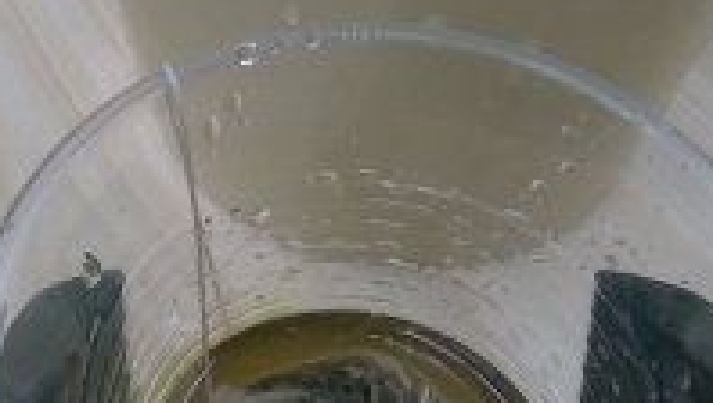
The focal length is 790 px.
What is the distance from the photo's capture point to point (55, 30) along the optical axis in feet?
0.723

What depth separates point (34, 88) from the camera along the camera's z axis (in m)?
0.206

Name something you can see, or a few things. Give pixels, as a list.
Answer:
- clear plastic cup (408,286)

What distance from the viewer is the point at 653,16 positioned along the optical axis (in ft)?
0.417

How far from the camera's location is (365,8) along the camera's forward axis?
10.0 centimetres
